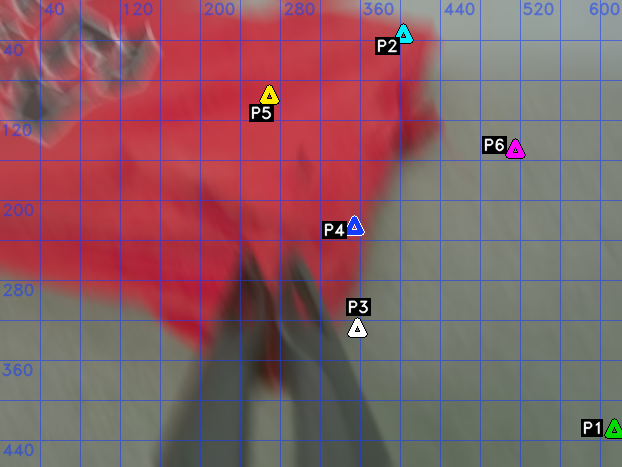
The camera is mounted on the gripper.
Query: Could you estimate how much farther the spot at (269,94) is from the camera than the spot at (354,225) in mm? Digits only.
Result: 40
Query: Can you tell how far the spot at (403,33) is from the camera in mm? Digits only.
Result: 233
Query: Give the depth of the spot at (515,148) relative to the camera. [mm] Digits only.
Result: 209
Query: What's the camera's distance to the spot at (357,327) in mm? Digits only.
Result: 154
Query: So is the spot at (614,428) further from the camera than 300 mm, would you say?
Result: No
